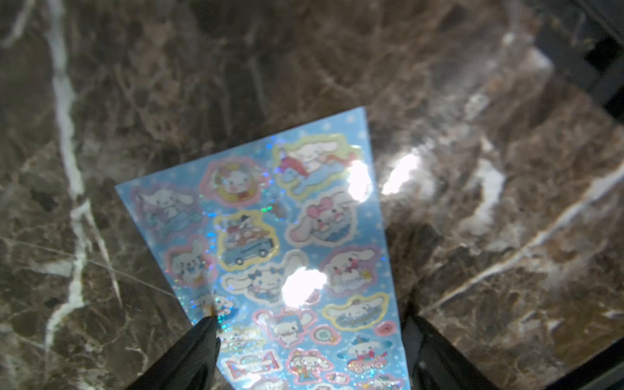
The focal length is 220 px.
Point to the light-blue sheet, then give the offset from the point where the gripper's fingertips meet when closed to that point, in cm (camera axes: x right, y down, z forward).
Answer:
(287, 236), offset (-0.8, -3.8, -1.6)

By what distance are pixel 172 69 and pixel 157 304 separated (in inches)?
3.40

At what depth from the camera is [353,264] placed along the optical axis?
0.272 feet

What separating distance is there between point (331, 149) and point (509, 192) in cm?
6.0

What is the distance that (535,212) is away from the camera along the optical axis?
7.4cm

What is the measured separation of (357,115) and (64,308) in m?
0.143

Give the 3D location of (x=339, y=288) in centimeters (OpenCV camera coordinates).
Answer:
(1.2, 3.3, 8.7)

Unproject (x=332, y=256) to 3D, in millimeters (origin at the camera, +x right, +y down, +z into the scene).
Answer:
(9, 20, 82)

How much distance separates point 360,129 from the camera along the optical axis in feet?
0.215

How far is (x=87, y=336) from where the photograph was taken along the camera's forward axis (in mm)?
102

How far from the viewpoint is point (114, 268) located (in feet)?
0.286

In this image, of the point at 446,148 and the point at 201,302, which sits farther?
the point at 201,302

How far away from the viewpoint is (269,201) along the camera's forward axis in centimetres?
7.4

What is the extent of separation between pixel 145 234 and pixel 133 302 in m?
0.035

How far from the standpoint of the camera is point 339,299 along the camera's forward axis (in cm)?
8.9

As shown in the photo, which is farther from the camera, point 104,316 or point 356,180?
point 104,316

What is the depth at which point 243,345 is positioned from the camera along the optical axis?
10.1 centimetres
